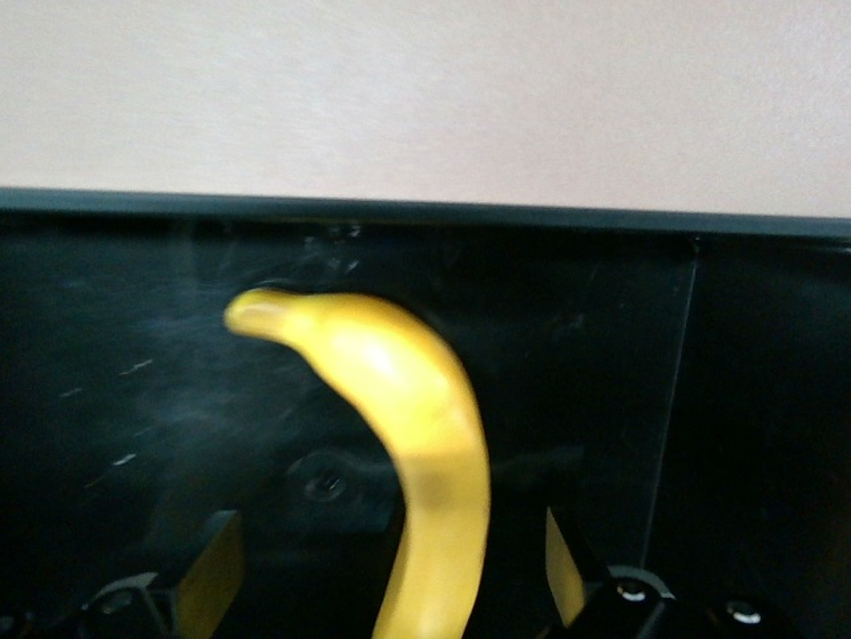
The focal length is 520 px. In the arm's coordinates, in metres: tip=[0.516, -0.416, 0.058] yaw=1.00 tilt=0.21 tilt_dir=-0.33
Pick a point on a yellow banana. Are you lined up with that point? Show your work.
Yellow banana: pixel (415, 438)
Spot straight below the gripper: (397, 474)
Gap right in the picture ≈ 0.007 m
Gap up in the picture ≈ 0.015 m
Picture right, in the arm's axes = (cos(yaw), sin(yaw)) = (cos(1.00), sin(1.00)) = (0.540, 0.841)
Picture up, in the arm's axes = (-sin(yaw), cos(yaw)) = (-0.841, 0.540)
Move = gap right × picture right + gap up × picture up = 0.007 × (0.540, 0.841) + 0.015 × (-0.841, 0.540) = (-0.009, 0.014) m
Goal = tip + move = (0.516, -0.416) + (-0.009, 0.014) = (0.507, -0.402) m
Distance to move = √((-0.009)² + 0.014²) = 0.017 m
Lined up (within 0.02 m)? 0.017 < 0.02, so yes
